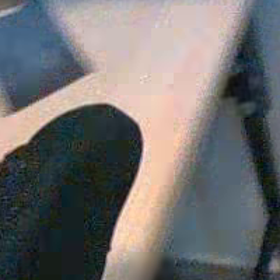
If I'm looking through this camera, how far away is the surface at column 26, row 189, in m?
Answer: Its depth is about 0.076 meters.
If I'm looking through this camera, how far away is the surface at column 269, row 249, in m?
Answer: Its depth is about 0.626 meters.
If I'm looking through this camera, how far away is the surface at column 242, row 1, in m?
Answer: Its depth is about 0.284 meters.
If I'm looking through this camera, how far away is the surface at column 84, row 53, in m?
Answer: Its depth is about 0.284 meters.
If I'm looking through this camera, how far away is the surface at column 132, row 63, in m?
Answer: Its depth is about 0.270 meters.
